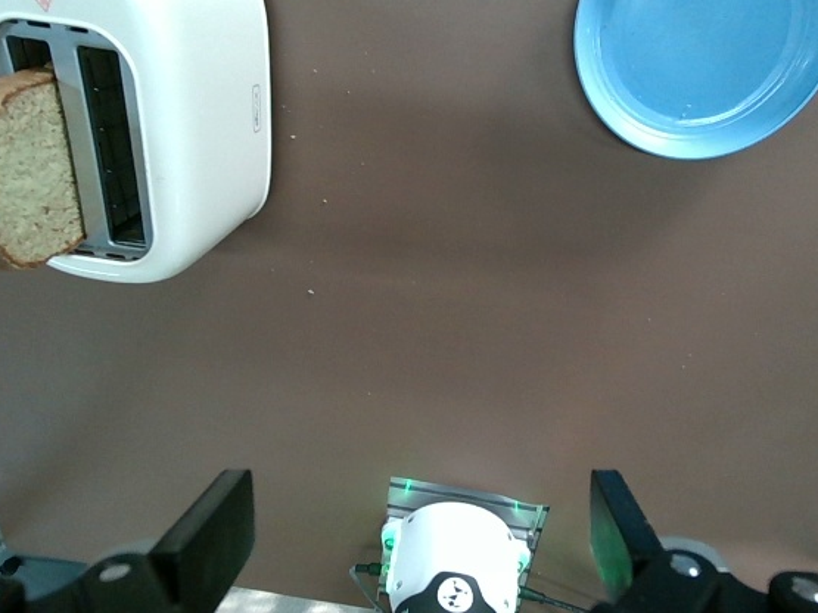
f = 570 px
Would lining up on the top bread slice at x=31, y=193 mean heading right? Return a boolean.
False
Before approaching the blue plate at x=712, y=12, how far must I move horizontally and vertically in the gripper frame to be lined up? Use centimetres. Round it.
To line the gripper up with the blue plate at x=712, y=12 in its own frame, it should move 20 cm right and 23 cm up.
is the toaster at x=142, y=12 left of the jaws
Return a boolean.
True
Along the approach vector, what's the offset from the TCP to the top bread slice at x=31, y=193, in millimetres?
Along the gripper's pointing direction, the top bread slice at x=31, y=193 lies ahead of the fingertips by 183 mm.
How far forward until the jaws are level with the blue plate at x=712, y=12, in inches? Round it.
Along the tool axis, the blue plate at x=712, y=12 sits beyond the tool tip by 12 in.
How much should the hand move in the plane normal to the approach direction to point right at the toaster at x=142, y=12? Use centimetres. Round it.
The sideways and vertical offset from the gripper's axis to the toaster at x=142, y=12 is 17 cm left and 19 cm up.
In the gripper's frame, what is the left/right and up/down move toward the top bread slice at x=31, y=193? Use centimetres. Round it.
The sideways and vertical offset from the gripper's axis to the top bread slice at x=31, y=193 is 25 cm left and 9 cm up.
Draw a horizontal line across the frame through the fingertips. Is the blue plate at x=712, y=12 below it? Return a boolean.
False.
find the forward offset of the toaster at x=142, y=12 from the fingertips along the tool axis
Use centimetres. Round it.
Only counting the approach direction, the toaster at x=142, y=12 is forward of the fingertip plane by 17 cm.
